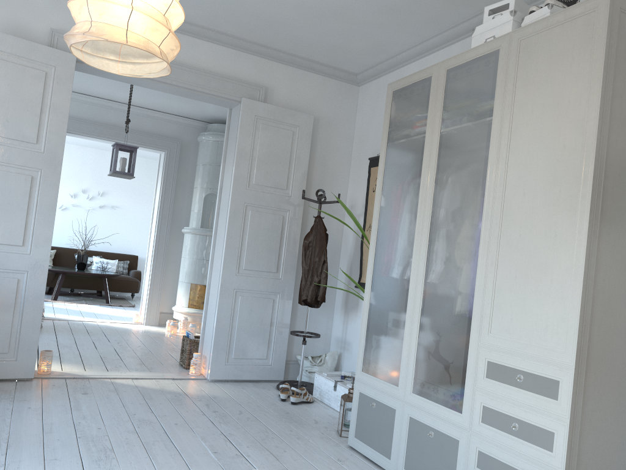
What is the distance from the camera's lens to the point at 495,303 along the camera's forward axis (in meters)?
2.33

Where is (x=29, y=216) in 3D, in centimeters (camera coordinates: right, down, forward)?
(-198, -20, 378)

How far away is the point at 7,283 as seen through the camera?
3708 mm

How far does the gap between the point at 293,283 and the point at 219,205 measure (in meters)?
0.94

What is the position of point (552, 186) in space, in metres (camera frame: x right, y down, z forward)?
(0.94, -0.23, 2.14)

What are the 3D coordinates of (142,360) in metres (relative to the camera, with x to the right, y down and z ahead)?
(-1.55, 1.05, 4.92)

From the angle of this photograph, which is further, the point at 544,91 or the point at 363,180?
the point at 363,180

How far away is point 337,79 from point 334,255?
63.4 inches

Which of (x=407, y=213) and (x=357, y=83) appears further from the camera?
(x=407, y=213)

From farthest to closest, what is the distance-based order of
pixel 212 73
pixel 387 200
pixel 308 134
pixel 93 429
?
pixel 387 200 > pixel 308 134 > pixel 212 73 > pixel 93 429

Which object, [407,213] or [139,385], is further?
[407,213]

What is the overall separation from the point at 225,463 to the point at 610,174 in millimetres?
2177

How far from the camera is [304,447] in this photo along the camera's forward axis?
10.2ft

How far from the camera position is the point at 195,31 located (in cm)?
431

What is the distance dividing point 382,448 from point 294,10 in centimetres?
296

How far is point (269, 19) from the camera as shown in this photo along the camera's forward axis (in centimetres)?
405

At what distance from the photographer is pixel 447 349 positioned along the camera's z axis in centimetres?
469

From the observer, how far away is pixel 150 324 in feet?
23.5

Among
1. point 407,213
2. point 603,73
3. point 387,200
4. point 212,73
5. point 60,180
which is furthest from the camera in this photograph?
point 60,180

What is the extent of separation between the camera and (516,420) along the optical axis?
7.07ft

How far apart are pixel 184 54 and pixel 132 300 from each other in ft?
21.9

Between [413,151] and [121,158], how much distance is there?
3046 mm

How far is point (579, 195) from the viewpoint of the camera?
2.02 m
